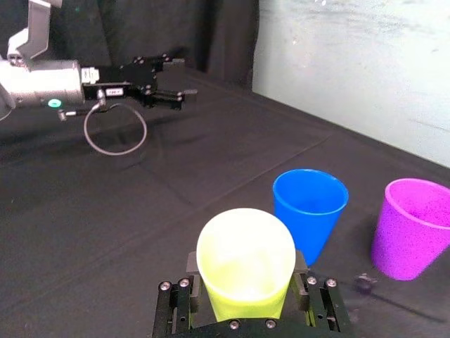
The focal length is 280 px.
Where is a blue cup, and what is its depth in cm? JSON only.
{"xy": [311, 198], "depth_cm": 28.1}
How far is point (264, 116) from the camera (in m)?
0.566
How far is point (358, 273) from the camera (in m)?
0.268
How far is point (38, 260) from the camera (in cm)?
27.9
